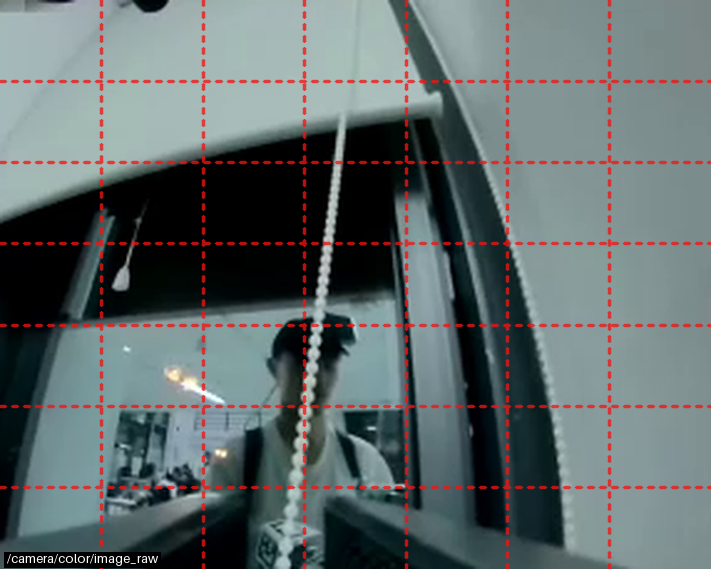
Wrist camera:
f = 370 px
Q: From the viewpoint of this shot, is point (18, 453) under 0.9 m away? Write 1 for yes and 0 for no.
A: 1
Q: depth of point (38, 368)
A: 0.503 m
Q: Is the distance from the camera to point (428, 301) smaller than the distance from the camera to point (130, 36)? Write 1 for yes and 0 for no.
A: 1
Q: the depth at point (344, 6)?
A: 0.510 m
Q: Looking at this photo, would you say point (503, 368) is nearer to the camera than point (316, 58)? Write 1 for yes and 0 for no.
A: 1
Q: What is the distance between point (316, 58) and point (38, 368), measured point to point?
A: 0.667 m
